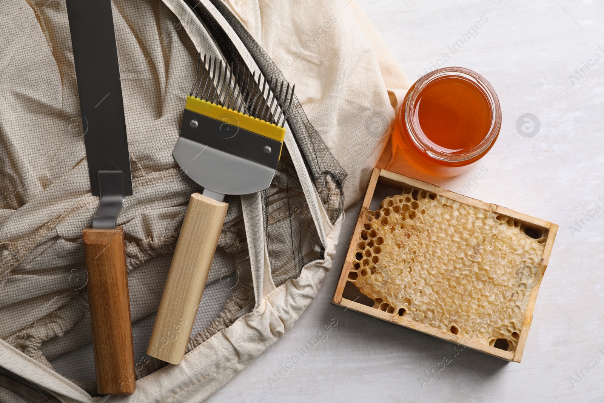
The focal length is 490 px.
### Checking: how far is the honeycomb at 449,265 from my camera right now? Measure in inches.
14.2

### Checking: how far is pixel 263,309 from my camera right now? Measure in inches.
13.9

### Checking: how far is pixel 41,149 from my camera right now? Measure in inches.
13.1

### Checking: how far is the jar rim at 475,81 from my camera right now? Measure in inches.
14.1

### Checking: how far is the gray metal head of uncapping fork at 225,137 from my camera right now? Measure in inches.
12.8

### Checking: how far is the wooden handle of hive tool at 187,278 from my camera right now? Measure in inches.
12.8

